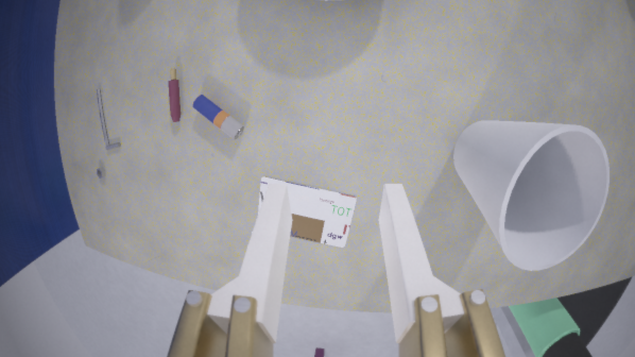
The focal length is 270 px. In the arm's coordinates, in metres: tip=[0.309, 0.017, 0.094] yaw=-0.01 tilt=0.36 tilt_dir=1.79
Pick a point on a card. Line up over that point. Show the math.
Card: at (316, 213)
Going straight down, the gripper lands at: (346, 147)
Error right in the picture ≈ -0.026 m
Error up in the picture ≈ -0.060 m
Picture right, in the arm's axes = (cos(yaw), sin(yaw)) = (cos(-0.01), sin(-0.01)) = (1.000, -0.010)
Picture up, in the arm's axes = (-sin(yaw), cos(yaw)) = (0.010, 1.000)
Move = error right · picture right + error up · picture up = -0.026 · (1.000, -0.010) + (-0.060) · (0.010, 1.000) = (-0.027, -0.060) m
Target = tip + move = (0.309, 0.017) + (-0.027, -0.060) = (0.282, -0.043) m
Length of the move = √((-0.027)² + (-0.060)²) = 0.066 m
Already lined up (within 0.02 m)? 0.066 ≥ 0.02, so no
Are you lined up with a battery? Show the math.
Battery: at (218, 117)
Going straight down, the gripper lands at: (346, 147)
Error right in the picture ≈ -0.106 m
Error up in the picture ≈ 0.028 m
Picture right, in the arm's axes = (cos(yaw), sin(yaw)) = (cos(-0.01), sin(-0.01)) = (1.000, -0.010)
Picture up, in the arm's axes = (-sin(yaw), cos(yaw)) = (0.010, 1.000)
Move = error right · picture right + error up · picture up = -0.106 · (1.000, -0.010) + 0.028 · (0.010, 1.000) = (-0.106, 0.029) m
Target = tip + move = (0.309, 0.017) + (-0.106, 0.029) = (0.203, 0.046) m
Length of the move = √((-0.106)² + 0.029²) = 0.110 m
Lined up (within 0.02 m)? 0.110 ≥ 0.02, so no
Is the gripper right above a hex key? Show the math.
Hex key: at (103, 123)
Going straight down, the gripper lands at: (346, 147)
Error right in the picture ≈ -0.281 m
Error up in the picture ≈ 0.031 m
Picture right, in the arm's axes = (cos(yaw), sin(yaw)) = (cos(-0.01), sin(-0.01)) = (1.000, -0.010)
Picture up, in the arm's axes = (-sin(yaw), cos(yaw)) = (0.010, 1.000)
Move = error right · picture right + error up · picture up = -0.281 · (1.000, -0.010) + 0.031 · (0.010, 1.000) = (-0.281, 0.034) m
Target = tip + move = (0.309, 0.017) + (-0.281, 0.034) = (0.028, 0.051) m
Length of the move = √((-0.281)² + 0.034²) = 0.283 m
Lined up (within 0.02 m)? 0.283 ≥ 0.02, so no
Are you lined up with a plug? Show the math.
Plug: at (174, 97)
Going straight down, the gripper lands at: (346, 147)
Error right in the picture ≈ -0.155 m
Error up in the picture ≈ 0.048 m
Picture right, in the arm's axes = (cos(yaw), sin(yaw)) = (cos(-0.01), sin(-0.01)) = (1.000, -0.010)
Picture up, in the arm's axes = (-sin(yaw), cos(yaw)) = (0.010, 1.000)
Move = error right · picture right + error up · picture up = -0.155 · (1.000, -0.010) + 0.048 · (0.010, 1.000) = (-0.155, 0.050) m
Target = tip + move = (0.309, 0.017) + (-0.155, 0.050) = (0.154, 0.067) m
Length of the move = √((-0.155)² + 0.050²) = 0.163 m
Lined up (within 0.02 m)? 0.163 ≥ 0.02, so no
